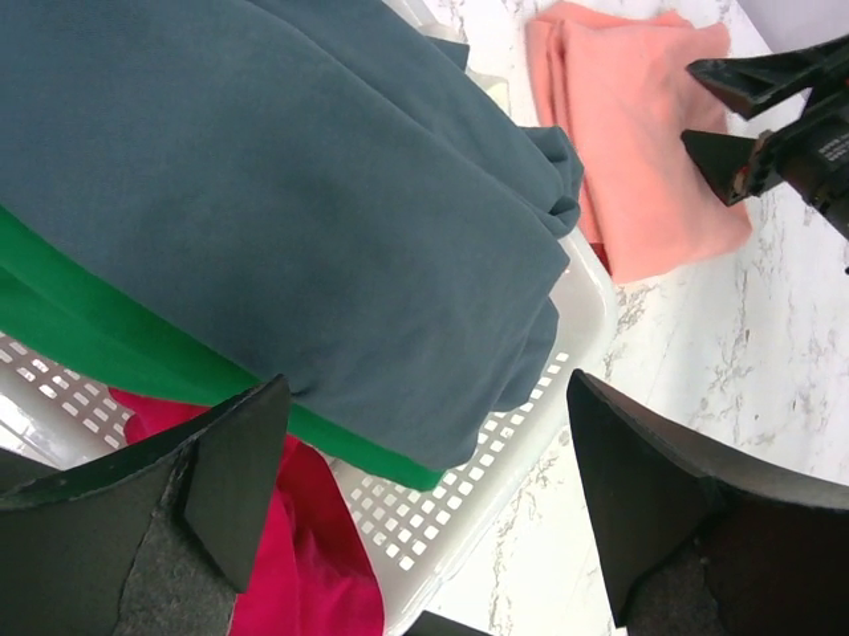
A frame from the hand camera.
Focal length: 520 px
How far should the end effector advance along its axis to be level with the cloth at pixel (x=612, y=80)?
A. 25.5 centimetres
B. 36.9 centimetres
B.
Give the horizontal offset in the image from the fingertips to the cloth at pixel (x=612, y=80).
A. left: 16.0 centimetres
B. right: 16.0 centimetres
B.
